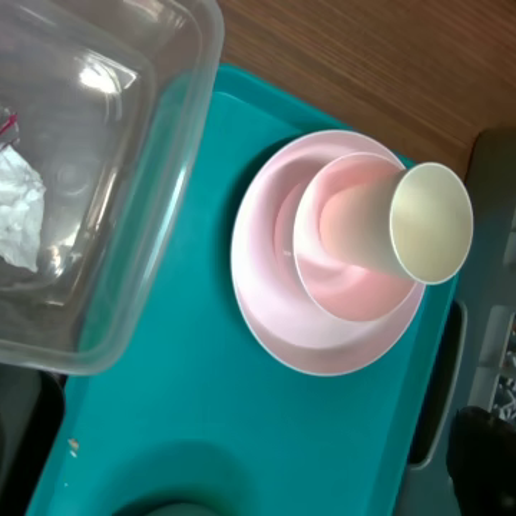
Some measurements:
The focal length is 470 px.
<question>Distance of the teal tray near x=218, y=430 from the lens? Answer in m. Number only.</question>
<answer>0.348</answer>
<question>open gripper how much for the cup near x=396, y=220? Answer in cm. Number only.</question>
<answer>6.6</answer>
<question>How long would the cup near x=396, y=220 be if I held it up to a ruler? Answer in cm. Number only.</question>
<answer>9.6</answer>
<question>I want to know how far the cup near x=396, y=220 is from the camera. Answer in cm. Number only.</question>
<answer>28.7</answer>
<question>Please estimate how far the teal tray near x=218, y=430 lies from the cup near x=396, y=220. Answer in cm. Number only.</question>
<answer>19.8</answer>
